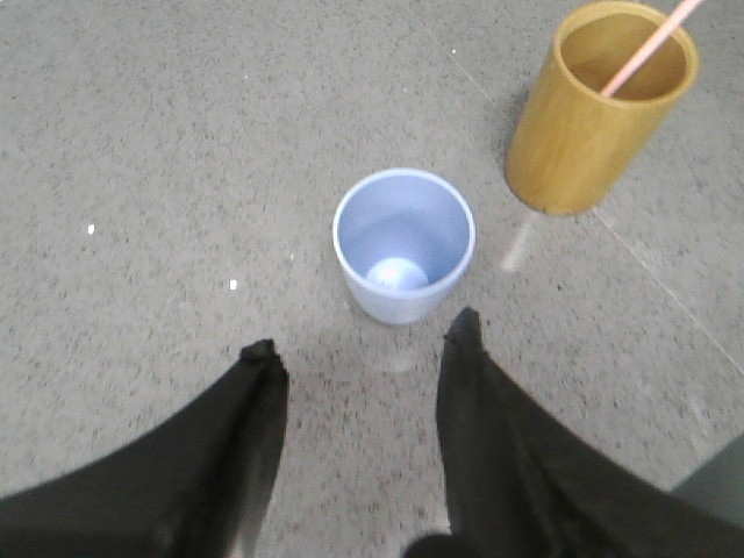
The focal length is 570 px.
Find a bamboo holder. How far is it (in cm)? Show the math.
Location: (599, 111)
Edges: (541, 72), (660, 123)
Size in the image = √((660 − 541)² + (123 − 72)²) = 129 px
True size ≈ 7.5 cm
Distance from the camera = focal length × true size / size in the image = 570 × 7.5 / 129 = 33.1 cm
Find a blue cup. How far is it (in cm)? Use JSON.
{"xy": [405, 244], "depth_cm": 40.0}
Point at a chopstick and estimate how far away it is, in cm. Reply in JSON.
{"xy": [651, 48], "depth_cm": 34.1}
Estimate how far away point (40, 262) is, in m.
0.422
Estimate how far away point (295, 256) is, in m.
0.422
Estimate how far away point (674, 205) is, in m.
0.437
